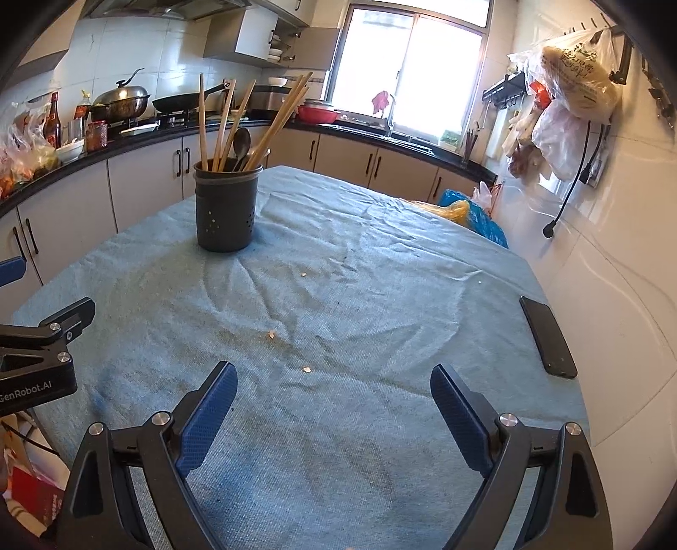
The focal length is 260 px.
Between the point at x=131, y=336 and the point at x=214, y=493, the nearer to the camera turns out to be the point at x=214, y=493.
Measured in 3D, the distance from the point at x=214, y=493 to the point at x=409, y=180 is 1563 mm.
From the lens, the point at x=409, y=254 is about 382 mm away.
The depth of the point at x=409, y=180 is 1369 mm.
